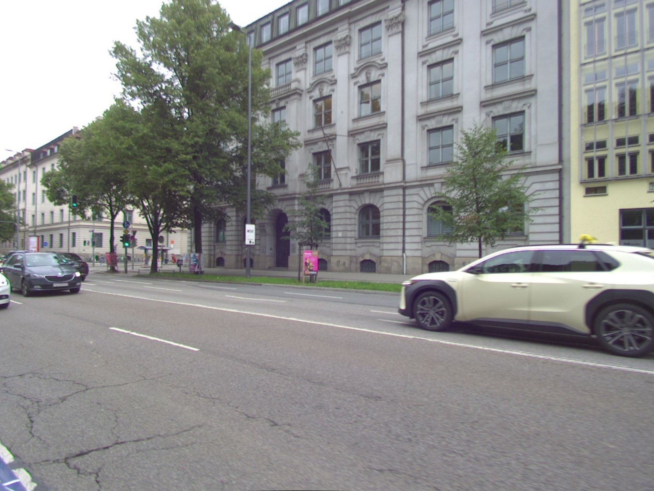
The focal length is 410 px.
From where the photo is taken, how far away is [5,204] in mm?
61367

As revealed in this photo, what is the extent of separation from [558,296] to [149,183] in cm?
2607

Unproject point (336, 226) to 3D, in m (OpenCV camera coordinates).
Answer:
(0.68, -1.35, 30.58)

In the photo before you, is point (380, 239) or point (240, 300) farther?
point (380, 239)

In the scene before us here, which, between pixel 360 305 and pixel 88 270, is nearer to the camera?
pixel 360 305

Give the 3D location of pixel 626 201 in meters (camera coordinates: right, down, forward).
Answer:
(14.36, -2.05, 20.54)

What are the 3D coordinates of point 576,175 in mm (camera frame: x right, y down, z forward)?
(12762, -3504, 21789)

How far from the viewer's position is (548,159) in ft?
74.3

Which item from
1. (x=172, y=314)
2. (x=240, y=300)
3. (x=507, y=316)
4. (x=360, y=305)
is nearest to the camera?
(x=507, y=316)

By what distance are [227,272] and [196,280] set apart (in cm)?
1133

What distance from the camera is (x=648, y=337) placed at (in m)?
5.81

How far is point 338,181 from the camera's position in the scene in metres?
30.5

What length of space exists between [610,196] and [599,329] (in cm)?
1821

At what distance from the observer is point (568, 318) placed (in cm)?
636

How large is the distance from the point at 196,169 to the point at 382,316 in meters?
17.4

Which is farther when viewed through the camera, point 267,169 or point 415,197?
point 267,169

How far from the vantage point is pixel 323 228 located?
21.3 m

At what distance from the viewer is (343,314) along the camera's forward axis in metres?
10.8

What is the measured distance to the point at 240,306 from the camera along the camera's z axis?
41.5ft

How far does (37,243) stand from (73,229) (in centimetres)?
595

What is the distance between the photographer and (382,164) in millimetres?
28795

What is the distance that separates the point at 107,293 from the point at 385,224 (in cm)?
1768

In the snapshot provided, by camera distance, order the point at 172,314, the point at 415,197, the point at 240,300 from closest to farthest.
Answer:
1. the point at 172,314
2. the point at 240,300
3. the point at 415,197
